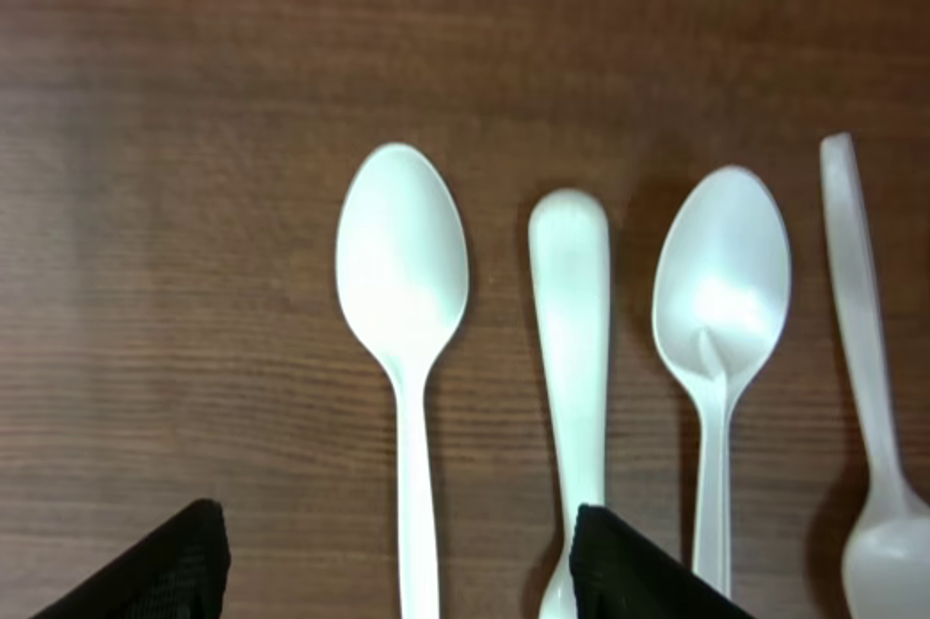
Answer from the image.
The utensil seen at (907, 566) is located 16.7 cm from the end effector's fingertips.
